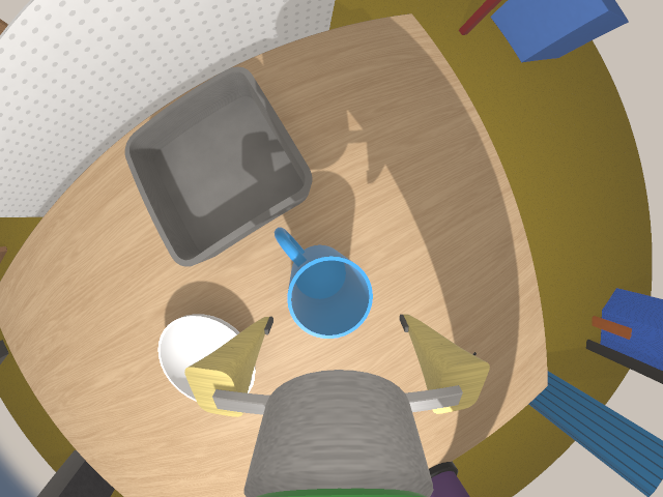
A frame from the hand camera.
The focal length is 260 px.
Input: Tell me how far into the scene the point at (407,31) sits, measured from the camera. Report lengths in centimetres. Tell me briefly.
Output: Estimated at 29.5 cm.
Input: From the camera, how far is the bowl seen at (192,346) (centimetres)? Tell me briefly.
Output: Roughly 29.5 cm from the viewpoint.
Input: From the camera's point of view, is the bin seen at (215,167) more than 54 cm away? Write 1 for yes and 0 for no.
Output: 0
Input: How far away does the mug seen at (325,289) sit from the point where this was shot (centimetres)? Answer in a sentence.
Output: Its depth is about 31.0 cm.
